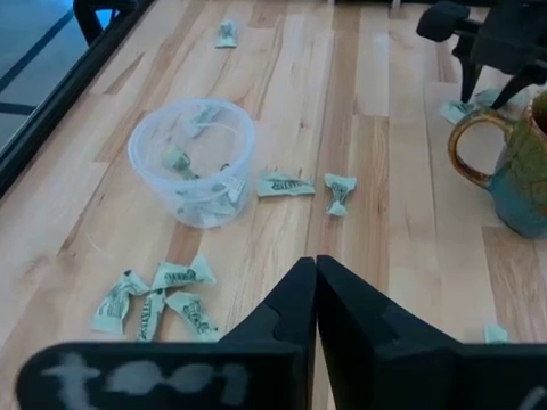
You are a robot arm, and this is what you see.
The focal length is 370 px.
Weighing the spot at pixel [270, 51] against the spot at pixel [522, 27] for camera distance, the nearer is the spot at pixel [522, 27].
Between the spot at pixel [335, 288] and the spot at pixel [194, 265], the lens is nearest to the spot at pixel [335, 288].
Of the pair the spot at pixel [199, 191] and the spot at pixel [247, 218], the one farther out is the spot at pixel [247, 218].
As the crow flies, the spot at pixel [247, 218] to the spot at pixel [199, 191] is 7.5 centimeters.
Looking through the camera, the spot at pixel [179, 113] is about 33.8 centimeters away.
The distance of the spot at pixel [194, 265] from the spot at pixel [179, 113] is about 13.8 centimeters.
